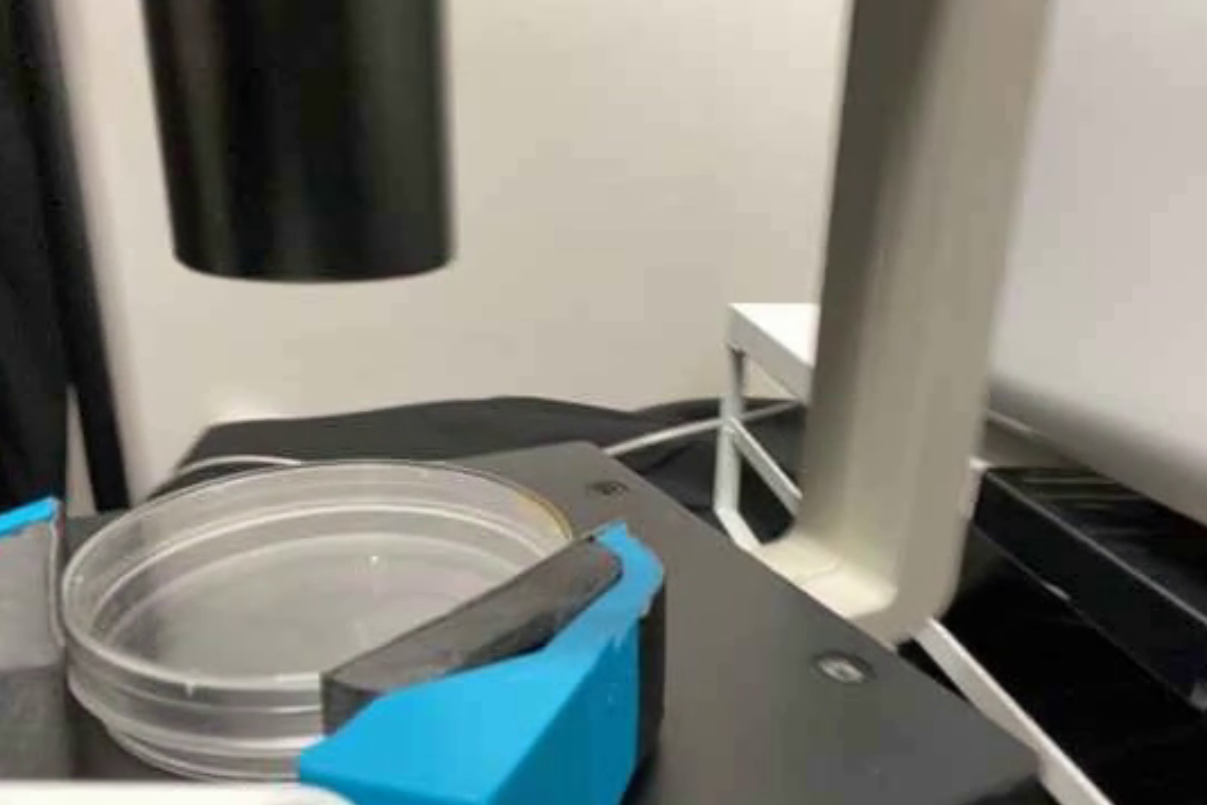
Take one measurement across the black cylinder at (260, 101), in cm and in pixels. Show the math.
Actual size ≈ 3.9 cm
Edges: (157, 106), (444, 94)
Size in the image = √((444 − 157)² + (106 − 94)²) = 287 px
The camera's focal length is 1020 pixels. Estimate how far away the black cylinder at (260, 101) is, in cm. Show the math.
Depth = focal length × actual size ÷ size in the image = 1020 × 3.9 ÷ 287 = 13.9 cm
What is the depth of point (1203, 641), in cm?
26.0
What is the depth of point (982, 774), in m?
0.162
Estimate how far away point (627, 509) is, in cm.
25.6
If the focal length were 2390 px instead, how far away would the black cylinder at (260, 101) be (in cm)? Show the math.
Depth = focal length × actual size ÷ size in the image = 2390 × 3.9 ÷ 287 = 32.5 cm
